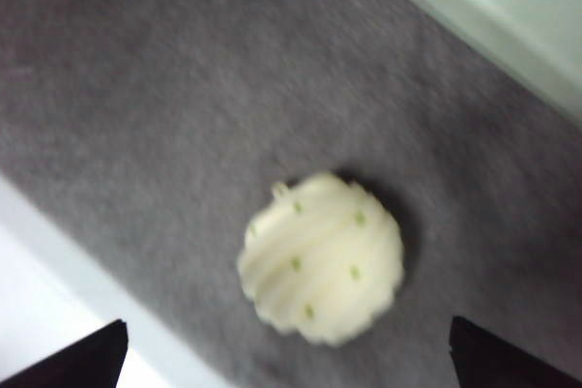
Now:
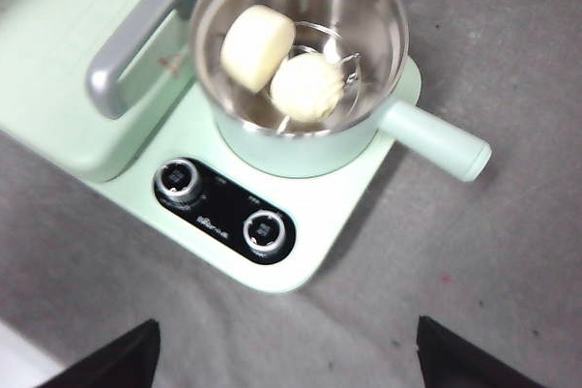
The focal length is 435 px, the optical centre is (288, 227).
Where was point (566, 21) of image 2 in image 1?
out of view
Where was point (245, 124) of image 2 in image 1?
out of view
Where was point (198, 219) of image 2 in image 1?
out of view
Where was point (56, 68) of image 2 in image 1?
out of view
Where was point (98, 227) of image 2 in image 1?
out of view
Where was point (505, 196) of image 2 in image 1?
out of view
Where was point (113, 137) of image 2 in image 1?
out of view
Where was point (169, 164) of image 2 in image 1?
out of view
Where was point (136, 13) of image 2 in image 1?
out of view
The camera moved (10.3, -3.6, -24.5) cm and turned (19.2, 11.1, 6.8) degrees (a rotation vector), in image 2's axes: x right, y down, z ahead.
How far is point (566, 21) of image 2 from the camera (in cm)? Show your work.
In image 1: out of view, so can't triangulate
Depth by eye ~ 47.6 cm
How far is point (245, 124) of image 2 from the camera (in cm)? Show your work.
In image 1: out of view, so can't triangulate
Depth by eye ~ 30.1 cm
